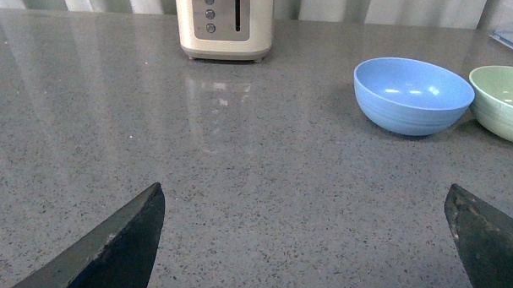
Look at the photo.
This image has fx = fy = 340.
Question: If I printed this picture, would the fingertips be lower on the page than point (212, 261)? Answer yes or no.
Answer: No

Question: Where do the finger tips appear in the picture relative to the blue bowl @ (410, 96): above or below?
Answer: Below

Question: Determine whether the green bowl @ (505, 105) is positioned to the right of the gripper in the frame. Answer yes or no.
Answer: Yes

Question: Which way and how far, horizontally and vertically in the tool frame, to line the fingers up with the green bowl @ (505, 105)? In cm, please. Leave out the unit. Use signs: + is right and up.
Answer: (23.9, -8.8)

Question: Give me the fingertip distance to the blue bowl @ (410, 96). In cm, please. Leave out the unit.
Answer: 38.6

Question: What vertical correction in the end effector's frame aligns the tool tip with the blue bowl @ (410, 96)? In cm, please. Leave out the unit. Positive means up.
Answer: -11.9

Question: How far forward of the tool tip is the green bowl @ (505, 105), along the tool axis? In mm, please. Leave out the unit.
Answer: 237

